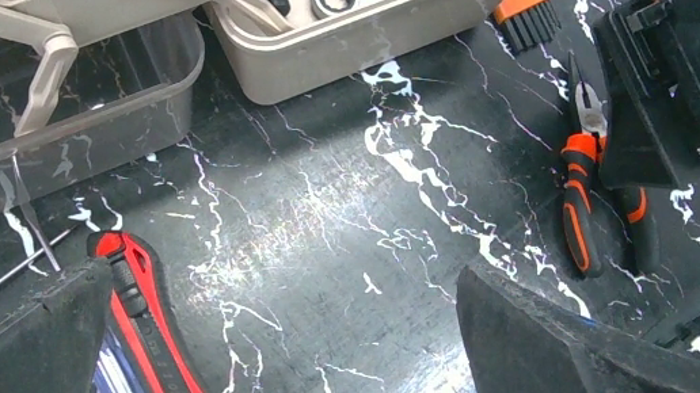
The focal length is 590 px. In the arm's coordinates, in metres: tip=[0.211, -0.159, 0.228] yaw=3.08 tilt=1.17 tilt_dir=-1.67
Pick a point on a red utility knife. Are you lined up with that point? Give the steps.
Red utility knife: at (143, 323)
Where the gripper would land if lowered straight down: (255, 334)
Gap right in the image ≈ -0.066 m
Gap up in the image ≈ 0.005 m
Image right, in the arm's axes = (cos(yaw), sin(yaw)) = (cos(3.08), sin(3.08)) = (-0.998, 0.062)
Image up, in the arm's axes = (-sin(yaw), cos(yaw)) = (-0.062, -0.998)
Move = gap right × image right + gap up × image up = -0.066 × (-0.998, 0.062) + 0.005 × (-0.062, -0.998) = (0.066, -0.009) m
Goal = tip + move = (0.211, -0.159) + (0.066, -0.009) = (0.277, -0.168) m
Length of the move = √(0.066² + (-0.009)²) = 0.067 m
Lined up (within 0.02 m)? 0.067 ≥ 0.02, so no
